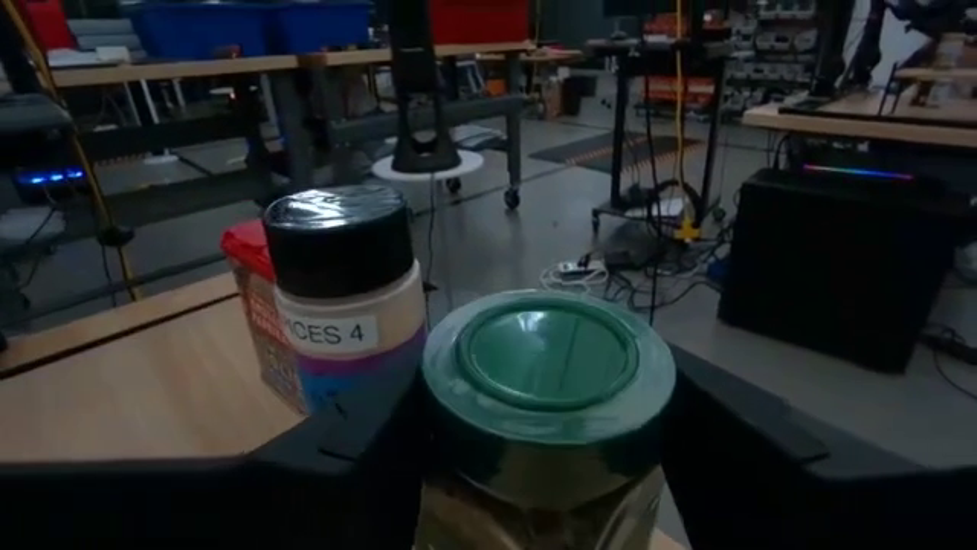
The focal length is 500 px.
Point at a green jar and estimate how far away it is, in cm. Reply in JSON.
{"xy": [551, 367], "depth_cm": 8.7}
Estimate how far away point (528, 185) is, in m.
3.542
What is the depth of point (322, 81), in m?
2.275
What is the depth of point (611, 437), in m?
0.076
